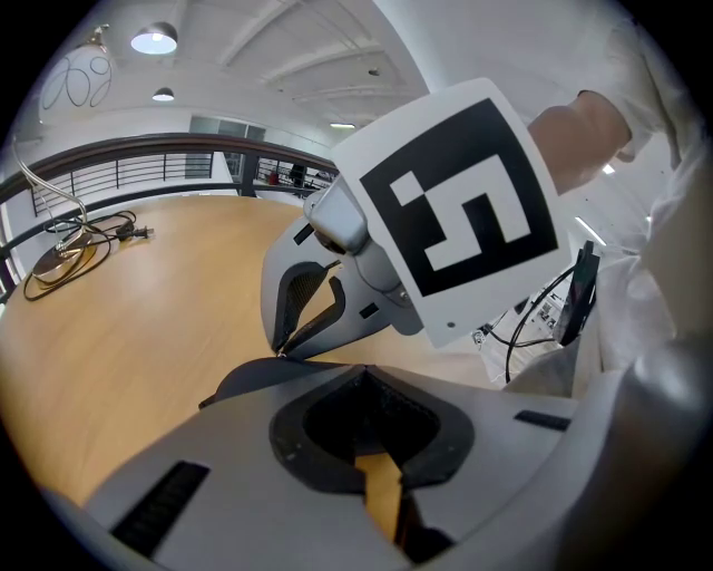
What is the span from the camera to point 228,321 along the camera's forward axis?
15.5 centimetres

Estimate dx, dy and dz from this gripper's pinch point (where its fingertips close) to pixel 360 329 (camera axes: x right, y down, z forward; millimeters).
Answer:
(-8, -19, 13)

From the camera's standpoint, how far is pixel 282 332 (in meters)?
0.134

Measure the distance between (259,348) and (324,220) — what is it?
5.70 inches

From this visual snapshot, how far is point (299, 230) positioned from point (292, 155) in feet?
3.272

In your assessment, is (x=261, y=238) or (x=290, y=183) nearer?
(x=261, y=238)

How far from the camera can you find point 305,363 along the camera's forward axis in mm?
129

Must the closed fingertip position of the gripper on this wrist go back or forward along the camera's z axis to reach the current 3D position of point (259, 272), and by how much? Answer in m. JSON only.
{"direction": "forward", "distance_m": 0.128}

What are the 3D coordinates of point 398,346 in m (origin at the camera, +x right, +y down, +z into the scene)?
(0.052, 0.085, 0.218)

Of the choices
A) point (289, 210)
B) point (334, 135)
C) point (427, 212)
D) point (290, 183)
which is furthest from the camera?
point (334, 135)

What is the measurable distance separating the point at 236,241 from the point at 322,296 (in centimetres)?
21.8

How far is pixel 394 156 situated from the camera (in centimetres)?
5.8

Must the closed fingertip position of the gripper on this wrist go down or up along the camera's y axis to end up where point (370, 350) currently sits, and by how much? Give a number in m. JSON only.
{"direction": "down", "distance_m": 0.029}

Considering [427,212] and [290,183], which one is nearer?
[427,212]

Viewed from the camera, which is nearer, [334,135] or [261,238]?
[261,238]

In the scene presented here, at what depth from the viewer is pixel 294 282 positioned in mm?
130

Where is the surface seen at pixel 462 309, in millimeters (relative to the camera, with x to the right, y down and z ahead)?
(47, 12, 69)

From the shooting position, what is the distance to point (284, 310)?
5.15 inches

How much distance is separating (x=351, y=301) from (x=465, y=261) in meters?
0.079

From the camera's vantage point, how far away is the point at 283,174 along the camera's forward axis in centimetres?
396.7

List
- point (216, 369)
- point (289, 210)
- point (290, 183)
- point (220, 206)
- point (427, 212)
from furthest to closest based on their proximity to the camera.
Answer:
point (290, 183) → point (289, 210) → point (220, 206) → point (216, 369) → point (427, 212)

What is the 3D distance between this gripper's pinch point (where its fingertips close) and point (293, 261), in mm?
91

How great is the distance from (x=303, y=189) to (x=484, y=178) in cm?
119.7

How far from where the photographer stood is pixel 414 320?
113 millimetres

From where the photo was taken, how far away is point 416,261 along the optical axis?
0.072 m

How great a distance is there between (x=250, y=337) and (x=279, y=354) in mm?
45

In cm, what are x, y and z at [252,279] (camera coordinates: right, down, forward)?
(-15.8, -0.7, 22.1)
